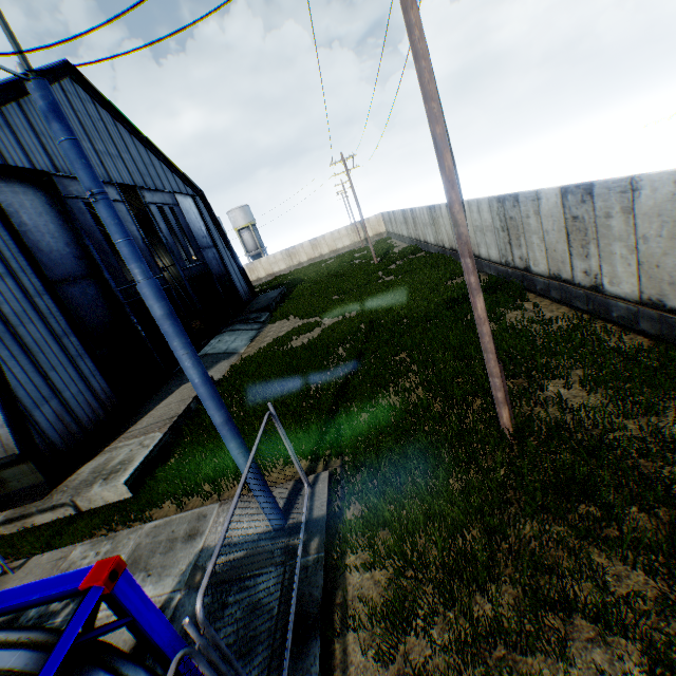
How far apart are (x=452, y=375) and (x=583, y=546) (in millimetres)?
5288

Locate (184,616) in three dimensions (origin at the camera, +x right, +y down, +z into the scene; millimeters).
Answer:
(-2538, 4596, 5582)

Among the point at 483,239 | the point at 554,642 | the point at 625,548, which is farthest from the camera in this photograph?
the point at 483,239

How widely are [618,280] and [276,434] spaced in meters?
9.90

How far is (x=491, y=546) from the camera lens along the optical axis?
482cm

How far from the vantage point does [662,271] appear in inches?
282

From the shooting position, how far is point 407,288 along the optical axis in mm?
18688

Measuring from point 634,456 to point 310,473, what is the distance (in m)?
6.19

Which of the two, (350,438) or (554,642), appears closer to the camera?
(554,642)

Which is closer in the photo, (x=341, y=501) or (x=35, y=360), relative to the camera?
(x=341, y=501)

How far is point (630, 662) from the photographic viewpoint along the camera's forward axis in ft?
11.5

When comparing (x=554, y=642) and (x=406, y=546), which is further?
(x=406, y=546)

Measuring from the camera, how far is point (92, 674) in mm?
2646

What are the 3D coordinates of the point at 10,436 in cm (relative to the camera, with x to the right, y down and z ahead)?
(-973, 293, 1002)

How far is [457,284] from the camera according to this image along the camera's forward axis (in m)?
16.9

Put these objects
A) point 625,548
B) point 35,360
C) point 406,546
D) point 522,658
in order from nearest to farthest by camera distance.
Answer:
point 522,658
point 625,548
point 406,546
point 35,360

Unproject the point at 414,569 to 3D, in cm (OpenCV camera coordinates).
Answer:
(113, 342, 499)

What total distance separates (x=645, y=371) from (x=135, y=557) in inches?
451

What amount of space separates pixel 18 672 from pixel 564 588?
17.2ft

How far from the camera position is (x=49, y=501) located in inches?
391

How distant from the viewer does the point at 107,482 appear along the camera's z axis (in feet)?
31.9

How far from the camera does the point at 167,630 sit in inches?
124

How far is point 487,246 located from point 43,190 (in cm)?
2013
